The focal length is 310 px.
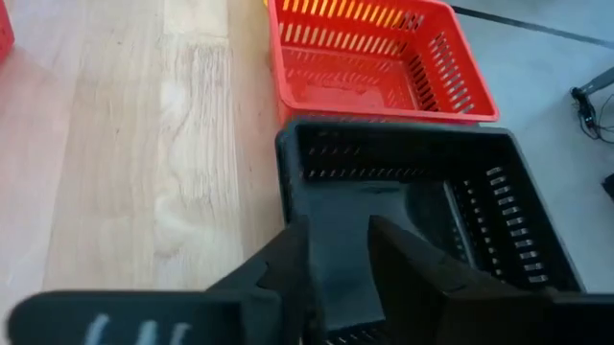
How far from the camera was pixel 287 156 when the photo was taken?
14.6 centimetres

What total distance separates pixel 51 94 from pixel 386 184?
0.213 m

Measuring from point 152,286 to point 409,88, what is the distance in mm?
237

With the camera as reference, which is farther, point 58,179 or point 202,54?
point 202,54

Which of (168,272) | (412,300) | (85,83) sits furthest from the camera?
(85,83)

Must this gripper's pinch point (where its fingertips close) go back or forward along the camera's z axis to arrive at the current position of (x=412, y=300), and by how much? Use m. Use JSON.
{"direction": "back", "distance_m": 0.038}

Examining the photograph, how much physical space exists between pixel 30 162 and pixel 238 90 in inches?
4.92

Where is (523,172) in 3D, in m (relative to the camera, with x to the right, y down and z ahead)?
(0.129, -0.001, 0.186)

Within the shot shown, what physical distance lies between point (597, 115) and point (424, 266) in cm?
253.4

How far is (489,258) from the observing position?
7.89 inches

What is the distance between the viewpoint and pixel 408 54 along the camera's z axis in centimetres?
27.2

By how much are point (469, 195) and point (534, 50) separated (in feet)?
7.962

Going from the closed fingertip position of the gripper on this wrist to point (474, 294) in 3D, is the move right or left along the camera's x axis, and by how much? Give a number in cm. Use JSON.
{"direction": "right", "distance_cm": 1.9}

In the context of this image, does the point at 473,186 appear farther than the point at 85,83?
Yes

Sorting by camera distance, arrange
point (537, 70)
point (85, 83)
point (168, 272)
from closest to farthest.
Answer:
point (168, 272), point (85, 83), point (537, 70)

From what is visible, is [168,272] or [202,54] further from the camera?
[202,54]

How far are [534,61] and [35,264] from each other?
2527 millimetres

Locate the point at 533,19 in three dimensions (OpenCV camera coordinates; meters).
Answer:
(1.618, -1.115, 2.213)

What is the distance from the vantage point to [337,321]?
0.551 feet

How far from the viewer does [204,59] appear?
0.223 metres

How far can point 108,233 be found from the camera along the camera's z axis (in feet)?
0.525

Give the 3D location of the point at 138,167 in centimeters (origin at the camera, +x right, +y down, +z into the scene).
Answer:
(-9.7, -0.4, 17.8)

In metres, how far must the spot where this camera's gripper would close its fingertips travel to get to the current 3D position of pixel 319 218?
0.082

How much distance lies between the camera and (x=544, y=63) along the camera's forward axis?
1994 millimetres

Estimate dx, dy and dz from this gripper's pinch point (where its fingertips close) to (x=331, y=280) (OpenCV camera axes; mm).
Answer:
(3, 42, 69)

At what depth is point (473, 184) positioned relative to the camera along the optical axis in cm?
21.3

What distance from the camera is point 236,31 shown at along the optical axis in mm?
243
